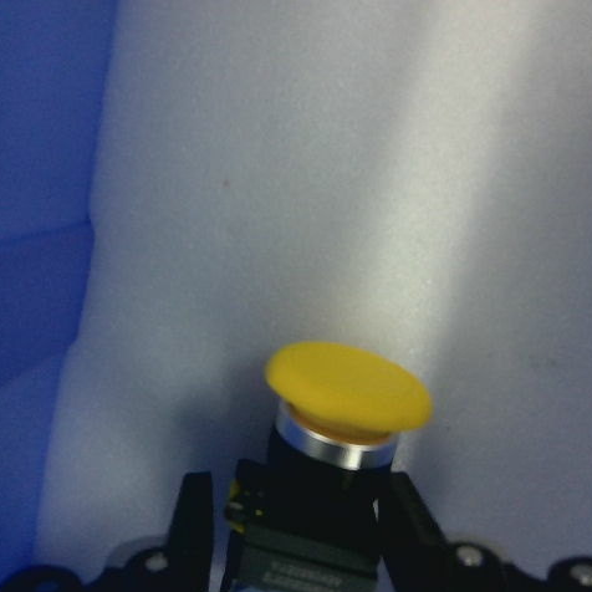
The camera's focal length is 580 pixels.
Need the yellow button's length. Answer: 4.0 centimeters
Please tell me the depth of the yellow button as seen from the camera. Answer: 13.3 centimeters
